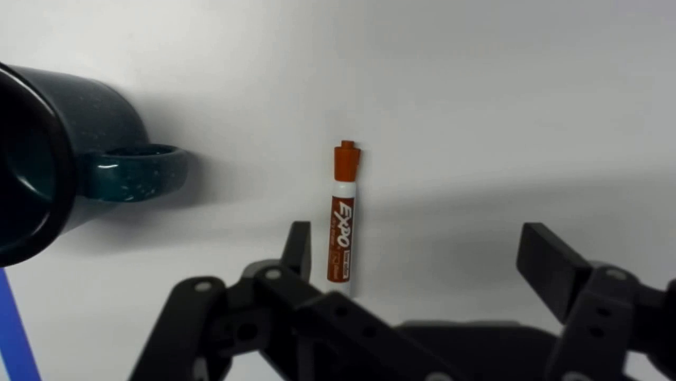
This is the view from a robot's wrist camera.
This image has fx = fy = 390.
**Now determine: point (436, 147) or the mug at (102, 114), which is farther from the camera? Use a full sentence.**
In this photo, of point (436, 147) and the mug at (102, 114), the more distant one is point (436, 147).

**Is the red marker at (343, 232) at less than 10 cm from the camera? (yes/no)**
No

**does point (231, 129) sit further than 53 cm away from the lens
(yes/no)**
No

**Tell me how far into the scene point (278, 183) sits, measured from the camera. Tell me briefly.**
In camera coordinates, point (278, 183) has a depth of 28.6 cm.

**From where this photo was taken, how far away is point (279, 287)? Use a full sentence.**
Seen from the camera, point (279, 287) lies at a depth of 10.9 cm.

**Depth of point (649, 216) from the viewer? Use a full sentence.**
In this image, the depth of point (649, 216) is roughly 30.5 cm.

